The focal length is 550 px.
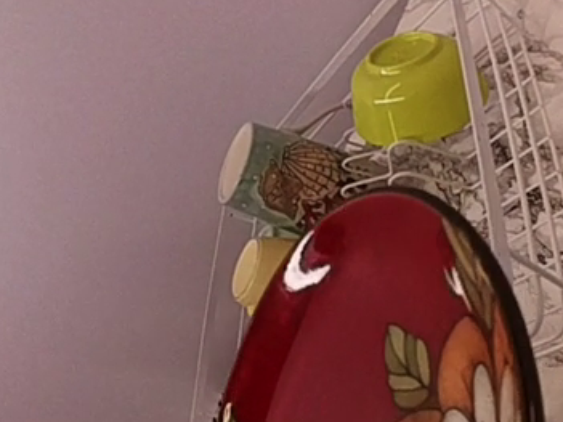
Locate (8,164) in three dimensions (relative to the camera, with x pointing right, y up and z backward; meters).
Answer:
(-0.336, 0.059, -0.626)

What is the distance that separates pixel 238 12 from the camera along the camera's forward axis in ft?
2.254

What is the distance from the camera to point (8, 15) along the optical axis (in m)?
0.598

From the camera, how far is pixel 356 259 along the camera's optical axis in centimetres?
13.5

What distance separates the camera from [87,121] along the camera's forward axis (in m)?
0.650

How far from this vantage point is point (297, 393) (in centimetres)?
15.0

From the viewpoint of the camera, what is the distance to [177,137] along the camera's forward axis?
68.9 centimetres

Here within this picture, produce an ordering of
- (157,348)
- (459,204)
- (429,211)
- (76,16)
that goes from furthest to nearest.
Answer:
(157,348) → (76,16) → (459,204) → (429,211)

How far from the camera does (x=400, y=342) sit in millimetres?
115

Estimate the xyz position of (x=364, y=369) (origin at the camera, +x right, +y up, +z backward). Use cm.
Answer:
(1.9, -3.7, -12.4)

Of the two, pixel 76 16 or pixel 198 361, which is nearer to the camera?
pixel 76 16

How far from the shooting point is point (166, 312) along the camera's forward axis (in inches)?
28.20

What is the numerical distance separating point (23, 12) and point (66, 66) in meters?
0.091

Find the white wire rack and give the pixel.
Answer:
[517,175]

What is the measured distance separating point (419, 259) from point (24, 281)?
0.651 metres

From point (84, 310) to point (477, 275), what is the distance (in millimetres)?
670

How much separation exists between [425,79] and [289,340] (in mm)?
273
